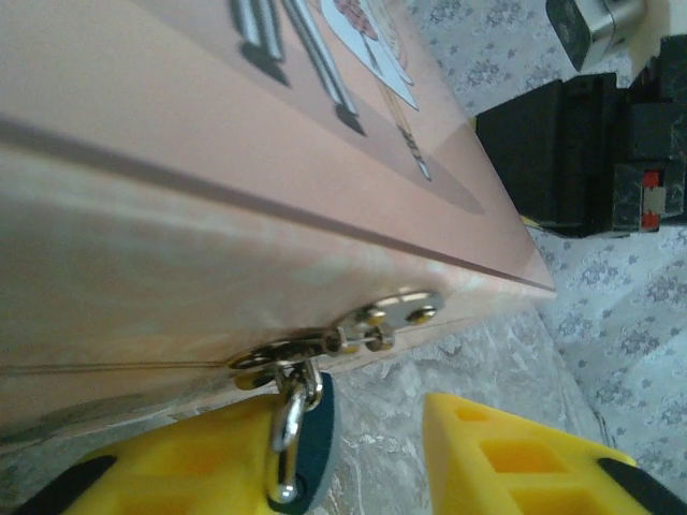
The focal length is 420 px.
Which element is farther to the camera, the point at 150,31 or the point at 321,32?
the point at 321,32

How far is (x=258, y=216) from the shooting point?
3.7 centimetres

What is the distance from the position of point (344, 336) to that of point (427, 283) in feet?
0.052

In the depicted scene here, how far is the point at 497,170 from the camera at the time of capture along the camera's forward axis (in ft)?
0.584

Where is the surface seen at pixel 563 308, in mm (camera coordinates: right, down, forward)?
(330, 77, 645)

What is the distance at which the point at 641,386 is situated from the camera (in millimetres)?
616

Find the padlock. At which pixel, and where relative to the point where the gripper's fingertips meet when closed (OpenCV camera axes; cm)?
[313,424], offset (-0.8, -0.1, -0.8)

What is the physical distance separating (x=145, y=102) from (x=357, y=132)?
0.035 meters

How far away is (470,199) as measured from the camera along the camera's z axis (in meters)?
0.106

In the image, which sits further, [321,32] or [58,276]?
[321,32]

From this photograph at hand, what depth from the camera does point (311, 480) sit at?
0.078 metres

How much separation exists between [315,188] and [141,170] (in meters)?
0.020

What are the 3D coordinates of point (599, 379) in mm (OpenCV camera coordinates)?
(384, 185, 638)

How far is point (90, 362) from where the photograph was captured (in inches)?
1.90

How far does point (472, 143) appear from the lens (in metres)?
0.155

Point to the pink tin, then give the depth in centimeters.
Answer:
(215, 215), 3.4 centimeters

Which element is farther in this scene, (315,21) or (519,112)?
(519,112)

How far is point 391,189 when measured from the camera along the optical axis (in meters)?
0.063

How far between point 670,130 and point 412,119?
4.04 inches
